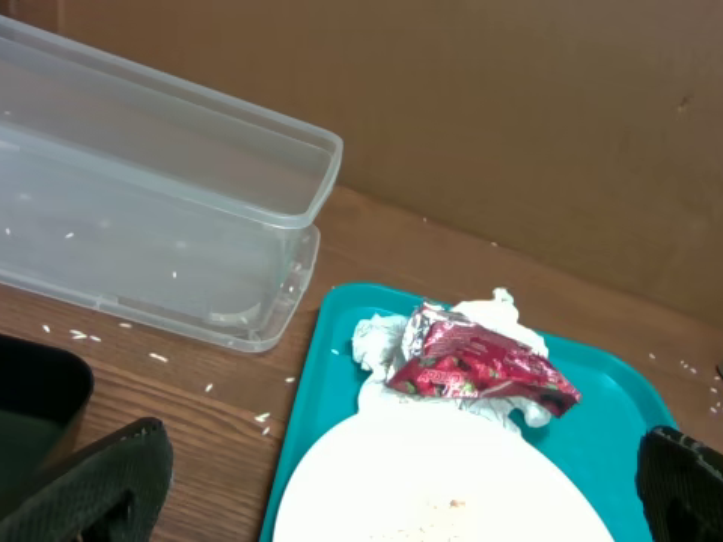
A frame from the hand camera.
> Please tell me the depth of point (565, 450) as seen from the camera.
13.2 inches from the camera.
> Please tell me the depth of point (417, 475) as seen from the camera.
10.8 inches from the camera.
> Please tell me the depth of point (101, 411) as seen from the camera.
10.6 inches from the camera.
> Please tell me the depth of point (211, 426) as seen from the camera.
11.1 inches from the camera.
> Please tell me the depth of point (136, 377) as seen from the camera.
11.6 inches from the camera.
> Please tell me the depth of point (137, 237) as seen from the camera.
12.4 inches from the camera.
